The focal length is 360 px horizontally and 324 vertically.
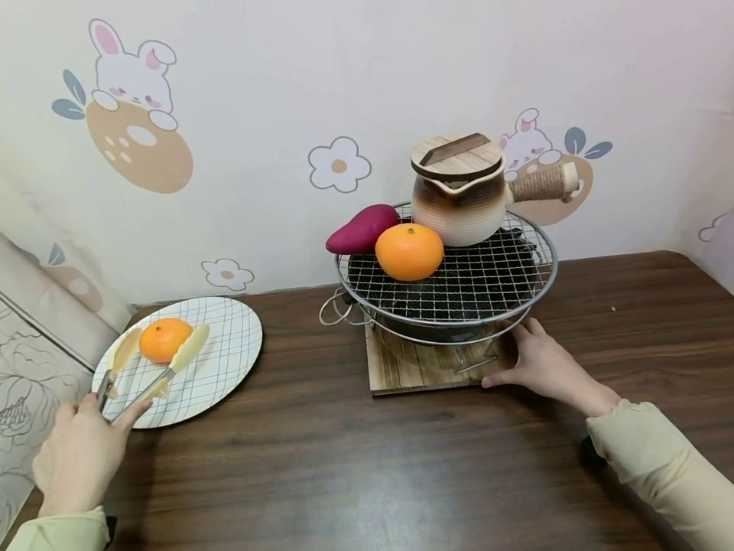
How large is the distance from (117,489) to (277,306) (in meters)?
0.329

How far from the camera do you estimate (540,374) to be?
39.6cm

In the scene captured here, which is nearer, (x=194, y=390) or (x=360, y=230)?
(x=360, y=230)

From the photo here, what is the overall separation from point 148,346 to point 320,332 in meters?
0.246

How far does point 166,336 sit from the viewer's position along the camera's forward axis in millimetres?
526

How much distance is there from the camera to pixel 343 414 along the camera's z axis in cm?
46.9

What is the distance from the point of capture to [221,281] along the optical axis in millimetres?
637

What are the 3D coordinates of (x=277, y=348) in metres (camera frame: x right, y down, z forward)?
(-0.141, 0.128, 0.563)

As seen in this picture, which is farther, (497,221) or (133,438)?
(133,438)

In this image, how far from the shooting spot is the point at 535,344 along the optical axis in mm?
427

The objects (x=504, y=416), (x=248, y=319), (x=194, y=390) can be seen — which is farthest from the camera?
(x=248, y=319)

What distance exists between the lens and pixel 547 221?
570 millimetres

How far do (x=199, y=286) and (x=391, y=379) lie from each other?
1.329 feet

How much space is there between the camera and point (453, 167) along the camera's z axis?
37.0cm

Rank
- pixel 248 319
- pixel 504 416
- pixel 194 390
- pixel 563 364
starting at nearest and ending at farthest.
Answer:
pixel 563 364 < pixel 504 416 < pixel 194 390 < pixel 248 319

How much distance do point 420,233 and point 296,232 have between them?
29.9cm

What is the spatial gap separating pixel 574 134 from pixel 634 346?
0.338 meters

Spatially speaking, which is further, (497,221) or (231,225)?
(231,225)

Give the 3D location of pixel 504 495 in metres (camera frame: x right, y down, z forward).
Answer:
(0.147, 0.261, 0.379)

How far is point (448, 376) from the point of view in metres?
0.462

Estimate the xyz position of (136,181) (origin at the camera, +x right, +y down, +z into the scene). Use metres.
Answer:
(-0.314, -0.143, 0.491)

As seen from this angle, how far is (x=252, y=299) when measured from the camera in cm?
65.1

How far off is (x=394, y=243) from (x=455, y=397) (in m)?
0.247
